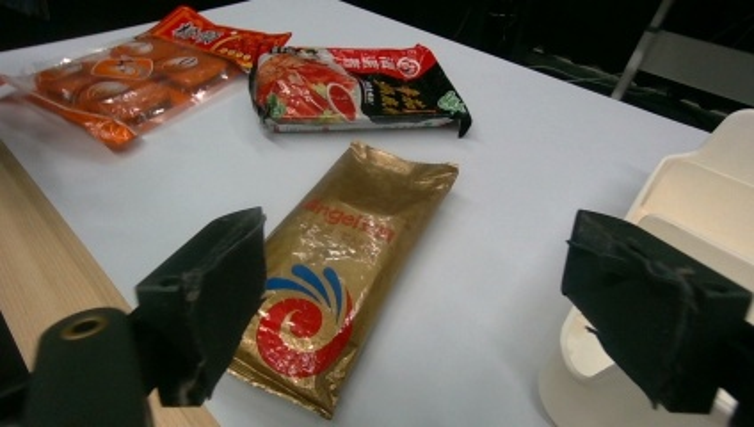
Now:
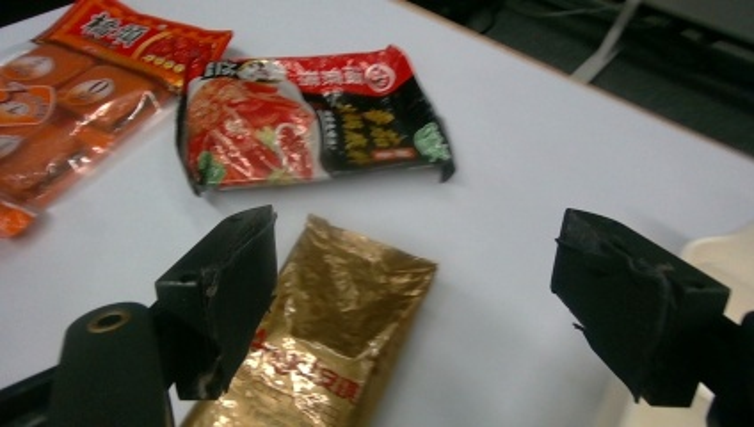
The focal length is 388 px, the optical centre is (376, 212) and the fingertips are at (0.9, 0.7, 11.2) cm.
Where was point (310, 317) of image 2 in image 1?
[354, 194]
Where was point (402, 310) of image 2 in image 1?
[430, 195]
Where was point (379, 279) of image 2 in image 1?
[408, 181]
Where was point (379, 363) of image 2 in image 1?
[410, 223]
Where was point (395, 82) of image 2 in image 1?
[421, 71]
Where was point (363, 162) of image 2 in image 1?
[396, 113]
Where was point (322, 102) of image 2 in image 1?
[363, 77]
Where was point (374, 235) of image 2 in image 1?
[404, 157]
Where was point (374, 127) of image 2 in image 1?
[404, 96]
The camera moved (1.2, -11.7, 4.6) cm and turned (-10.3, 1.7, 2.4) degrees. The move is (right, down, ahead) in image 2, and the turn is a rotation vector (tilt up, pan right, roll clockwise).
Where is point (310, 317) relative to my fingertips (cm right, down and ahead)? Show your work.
In image 1: (354, 194)
Lens distortion: small
Without the rotation = (354, 194) rotated by (10.3, -1.7, -2.4) degrees = (339, 124)
Shift in y = 124 - 317 = -193 px
Pixels from centre = 124 - 212 = -88 px
Depth = (focal length · move down - pixels from centre · move ahead) / shift = (388 · (-11.7) - (-88) · 4.6) / (-193) = (-4539.6 - (-404.8)) / (-193) = -4134.8 / (-193) = 21.4 cm
Right of the camera = (x - centre x) · depth / focal length = (310 - 376) · 21.4 / 388 = -3.6 cm
Down from the camera = (y - centre y) · depth / focal length = (317 - 212) · 21.4 / 388 = 5.8 cm
From the fingertips = (right, down, depth) - fingertips = (-3.6, 5.8, 21.4) - (0.9, 0.7, 11.2) = (-4.5, 5.1, 10.2) cm
Between the fingers? no
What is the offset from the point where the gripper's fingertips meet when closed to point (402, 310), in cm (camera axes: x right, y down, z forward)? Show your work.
In image 1: (430, 195)
Lens distortion: small
Without the rotation = (430, 195) rotated by (10.3, -1.7, -2.4) degrees = (417, 122)
Shift in y = 122 - 310 = -188 px
Pixels from centre = 122 - 212 = -90 px
Depth = (focal length · move down - pixels from centre · move ahead) / shift = (388 · (-11.7) - (-90) · 4.6) / (-188) = (-4539.6 - (-414)) / (-188) = -4125.6 / (-188) = 21.9 cm
Right of the camera = (x - centre x) · depth / focal length = (402 - 376) · 21.9 / 388 = 1.5 cm
Down from the camera = (y - centre y) · depth / focal length = (310 - 212) · 21.9 / 388 = 5.5 cm
From the fingertips = (right, down, depth) - fingertips = (1.5, 5.5, 21.9) - (0.9, 0.7, 11.2) = (0.6, 4.8, 10.7) cm
Between the fingers? no
